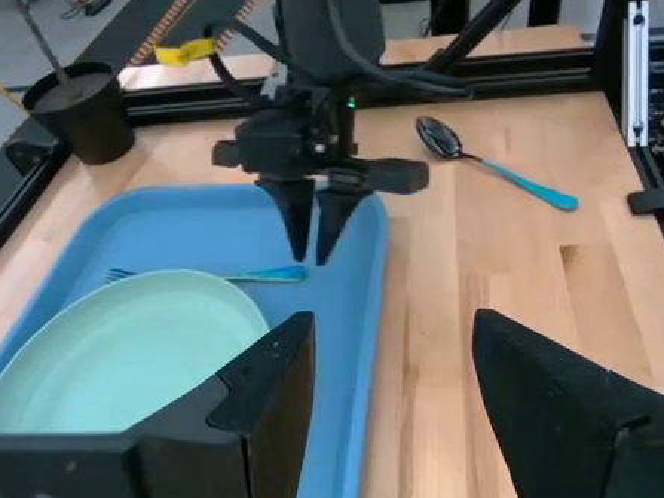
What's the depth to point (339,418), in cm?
36.9cm

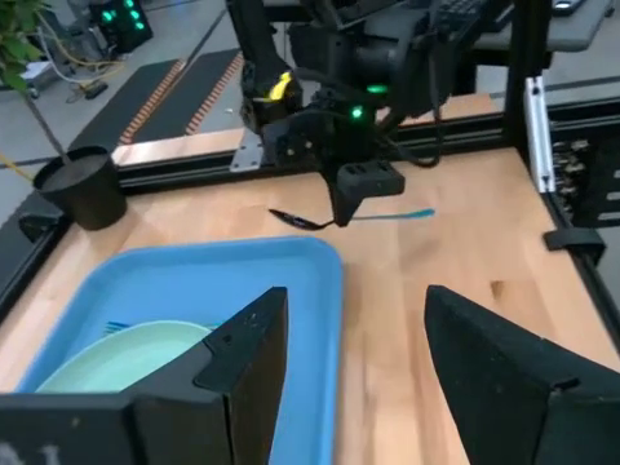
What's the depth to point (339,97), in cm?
37.6cm

